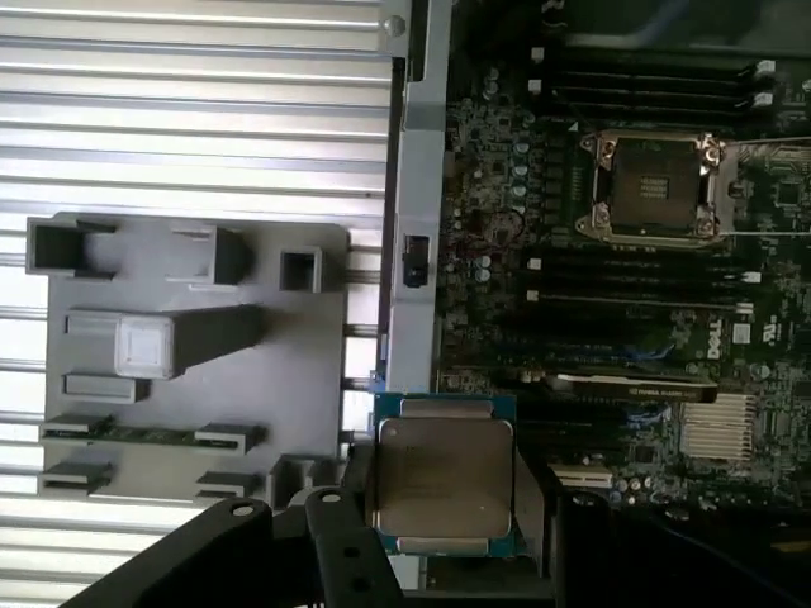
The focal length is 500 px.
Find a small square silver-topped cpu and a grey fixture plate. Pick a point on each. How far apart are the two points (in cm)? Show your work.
Small square silver-topped cpu: at (444, 468), depth ~ 15.8 cm
Grey fixture plate: at (280, 385), depth ~ 36.4 cm
Offset across the image ~ 10.4 cm
Depth offset = 36.4 - 15.8 = 20.6 cm
Straight-line distance = sqrt(offset across the image**2 + depth offset**2) = sqrt(10.4**2 + 20.6**2) = 23.1 cm
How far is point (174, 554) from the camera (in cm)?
8.6
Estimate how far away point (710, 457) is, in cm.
34.2
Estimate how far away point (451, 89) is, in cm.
33.6
